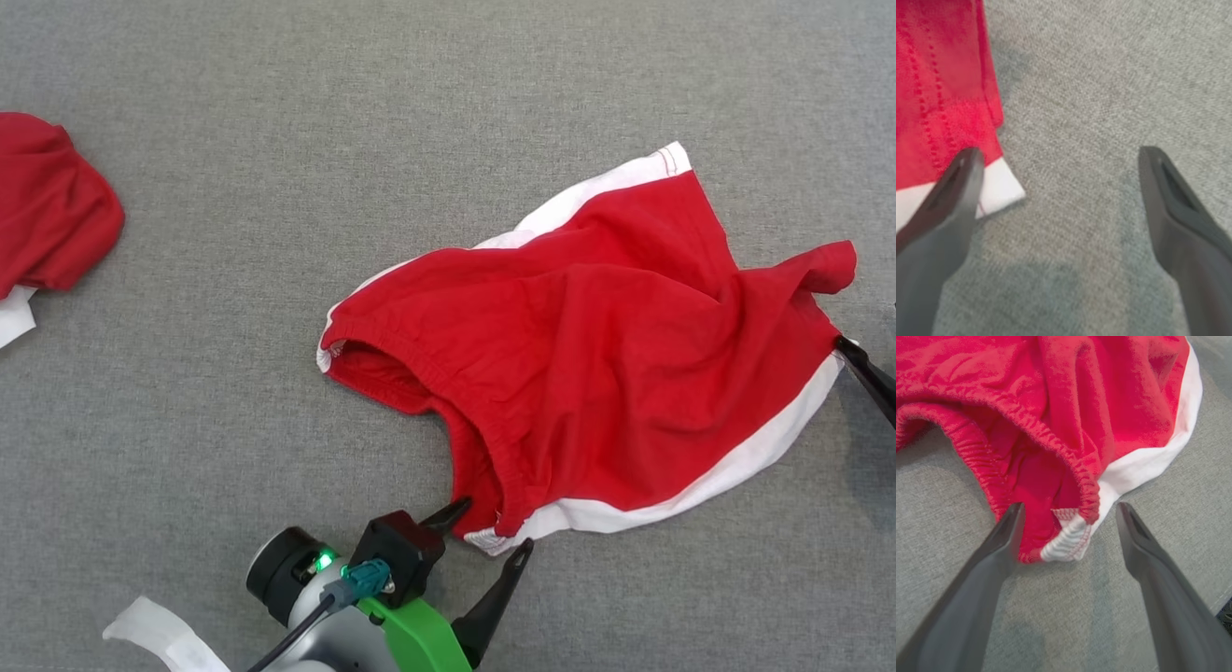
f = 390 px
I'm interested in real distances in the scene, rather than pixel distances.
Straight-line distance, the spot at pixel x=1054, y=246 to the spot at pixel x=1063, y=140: 3.3 cm.
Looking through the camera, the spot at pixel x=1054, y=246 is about 11.9 cm away.
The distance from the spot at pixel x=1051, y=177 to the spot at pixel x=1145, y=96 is 4.3 cm.
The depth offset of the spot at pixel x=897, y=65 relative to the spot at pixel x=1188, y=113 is -2.8 cm.
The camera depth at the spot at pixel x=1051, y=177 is 12.2 cm.
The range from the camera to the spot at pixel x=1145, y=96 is 13.3 cm.
